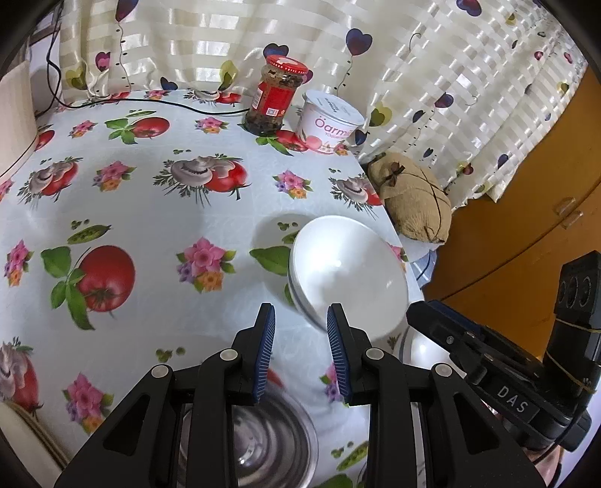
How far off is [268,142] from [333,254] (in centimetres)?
24.0

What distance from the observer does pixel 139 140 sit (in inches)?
9.62

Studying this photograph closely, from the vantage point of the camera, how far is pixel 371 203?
13.96 inches

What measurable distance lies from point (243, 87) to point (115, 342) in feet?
1.56

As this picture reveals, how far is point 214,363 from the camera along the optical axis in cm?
6.9

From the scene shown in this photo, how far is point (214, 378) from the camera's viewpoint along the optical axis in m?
0.06

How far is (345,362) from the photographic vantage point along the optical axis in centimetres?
7.4

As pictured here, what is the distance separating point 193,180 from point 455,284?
0.99 meters

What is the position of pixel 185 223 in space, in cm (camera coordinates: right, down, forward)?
(-11.6, -2.9, 21.6)

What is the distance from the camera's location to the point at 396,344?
9.46 inches

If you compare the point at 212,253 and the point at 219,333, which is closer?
the point at 219,333

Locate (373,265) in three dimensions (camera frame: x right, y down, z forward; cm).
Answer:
(6.9, 1.2, 20.6)

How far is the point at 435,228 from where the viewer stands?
0.53 m

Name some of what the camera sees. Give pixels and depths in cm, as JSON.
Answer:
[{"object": "yogurt tub", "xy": [329, 122], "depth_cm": 32.4}, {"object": "steel bowl", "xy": [263, 443], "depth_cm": 14.2}, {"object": "red-lidded jar", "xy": [276, 98], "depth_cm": 28.4}, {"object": "white bowl", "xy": [348, 270], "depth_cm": 20.3}]

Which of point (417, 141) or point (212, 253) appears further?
point (417, 141)

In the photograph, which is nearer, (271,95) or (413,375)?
(413,375)

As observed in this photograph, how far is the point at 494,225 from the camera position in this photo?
0.63m
